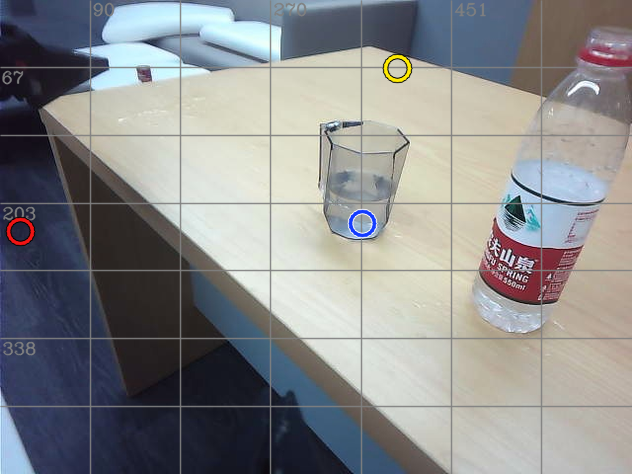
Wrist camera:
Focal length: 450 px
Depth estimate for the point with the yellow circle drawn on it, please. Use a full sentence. The distance from the camera to the point with the yellow circle drawn on it comes out to 103.4 centimeters.
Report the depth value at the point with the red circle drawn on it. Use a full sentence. The camera is separated from the point with the red circle drawn on it by 174.8 centimeters.
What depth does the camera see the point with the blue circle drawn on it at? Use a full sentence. Relative to the camera, the point with the blue circle drawn on it sits at a depth of 45.4 centimeters.
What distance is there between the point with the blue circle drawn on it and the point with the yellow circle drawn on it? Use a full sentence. distance from the point with the blue circle drawn on it to the point with the yellow circle drawn on it is roughly 70.2 centimeters
